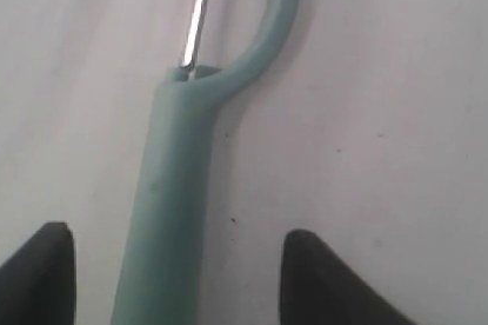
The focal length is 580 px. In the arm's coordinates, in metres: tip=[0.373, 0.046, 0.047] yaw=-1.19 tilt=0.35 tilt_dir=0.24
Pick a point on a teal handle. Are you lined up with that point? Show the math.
Teal handle: pixel (172, 216)
Going straight down, the gripper lands at: (170, 246)
Gap right in the image ≈ 0.000 m
Gap up in the image ≈ 0.008 m
Image right, in the arm's axes = (cos(yaw), sin(yaw)) = (cos(-1.19), sin(-1.19)) = (0.372, -0.928)
Image up, in the arm's axes = (-sin(yaw), cos(yaw)) = (0.928, 0.372)
Move = gap right × image right + gap up × image up = 0.000 × (0.372, -0.928) + 0.008 × (0.928, 0.372) = (0.007, 0.003) m
Goal = tip + move = (0.373, 0.046) + (0.007, 0.003) = (0.380, 0.049) m
Distance to move = √(0.007² + 0.003²) = 0.008 m
Lined up (within 0.02 m)? 0.008 < 0.02, so yes
